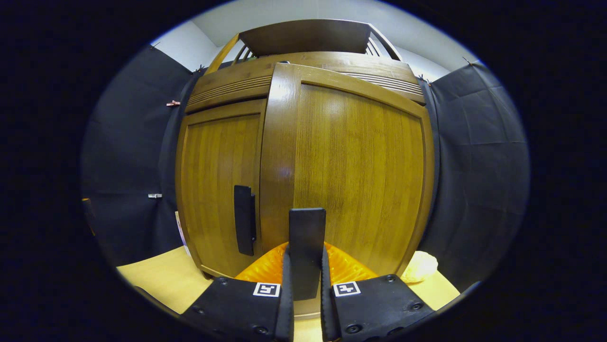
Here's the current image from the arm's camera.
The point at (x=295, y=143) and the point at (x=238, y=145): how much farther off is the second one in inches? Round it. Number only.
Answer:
4
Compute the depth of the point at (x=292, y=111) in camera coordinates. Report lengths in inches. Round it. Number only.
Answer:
5
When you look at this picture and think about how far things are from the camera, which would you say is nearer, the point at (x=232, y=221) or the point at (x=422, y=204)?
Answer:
point at (x=422, y=204)
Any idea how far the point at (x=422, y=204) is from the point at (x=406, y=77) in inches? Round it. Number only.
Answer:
11
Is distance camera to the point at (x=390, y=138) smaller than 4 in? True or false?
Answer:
False
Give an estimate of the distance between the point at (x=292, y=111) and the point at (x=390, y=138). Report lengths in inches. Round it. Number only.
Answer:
5
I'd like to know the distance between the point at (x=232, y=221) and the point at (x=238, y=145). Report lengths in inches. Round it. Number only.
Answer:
6
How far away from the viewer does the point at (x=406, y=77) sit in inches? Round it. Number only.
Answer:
8
